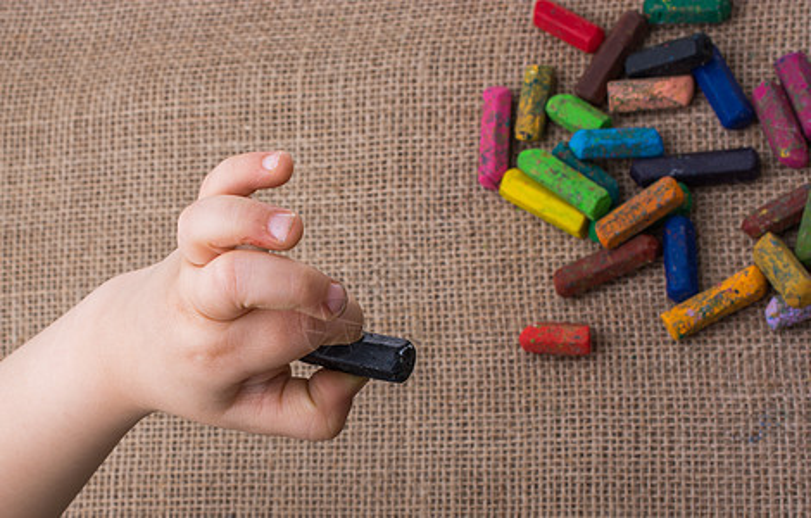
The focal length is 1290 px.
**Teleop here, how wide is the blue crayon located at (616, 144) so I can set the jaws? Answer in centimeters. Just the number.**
1

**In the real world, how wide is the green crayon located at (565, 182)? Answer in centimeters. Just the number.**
1

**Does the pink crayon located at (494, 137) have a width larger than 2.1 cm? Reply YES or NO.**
NO

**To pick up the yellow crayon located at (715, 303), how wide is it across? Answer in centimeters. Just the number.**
1

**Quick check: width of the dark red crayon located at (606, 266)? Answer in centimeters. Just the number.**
1

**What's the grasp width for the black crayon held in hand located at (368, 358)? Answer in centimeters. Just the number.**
1

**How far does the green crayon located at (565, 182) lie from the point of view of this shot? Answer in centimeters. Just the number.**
41

